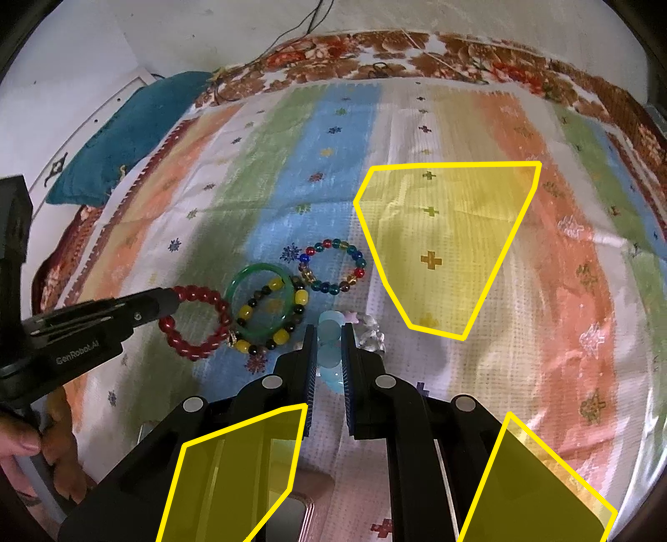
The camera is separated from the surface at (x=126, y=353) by 23.5 centimetres.
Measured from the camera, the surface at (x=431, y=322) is 19.5 centimetres away.
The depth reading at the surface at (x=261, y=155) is 37.2 centimetres.
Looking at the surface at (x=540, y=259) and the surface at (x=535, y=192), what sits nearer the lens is the surface at (x=540, y=259).
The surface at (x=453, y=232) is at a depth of 22.9 centimetres.
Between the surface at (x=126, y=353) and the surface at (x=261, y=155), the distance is 35.4 centimetres.
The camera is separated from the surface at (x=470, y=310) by 19.2 centimetres.
